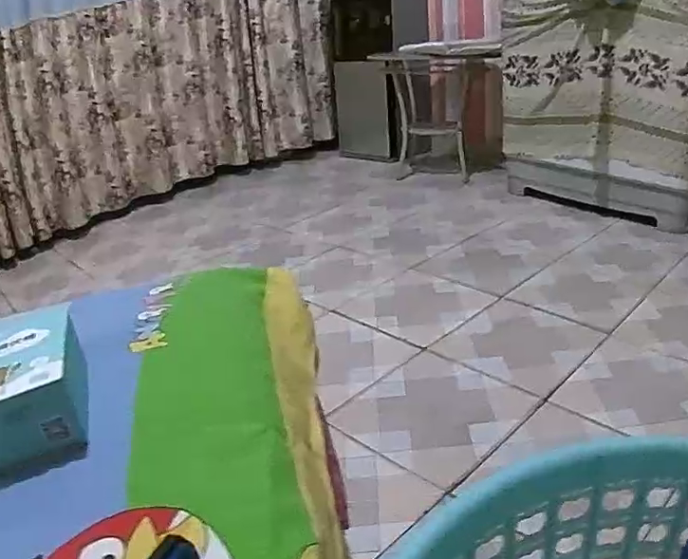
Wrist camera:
<question>I'm trying to figure out if point (485, 389) or point (305, 27) is closer to the camera. Which?</question>
<answer>point (485, 389)</answer>
<question>Can you estimate how far point (485, 389) is from point (653, 278)?</question>
<answer>Around 0.70 m, point to point.</answer>
<question>From where the camera sits, does point (463, 275) lie nearer than point (294, 120)? Answer yes or no.</question>
<answer>Yes</answer>
<question>the depth at point (674, 177)?</question>
<answer>It's roughly 1.65 m from the lens.</answer>
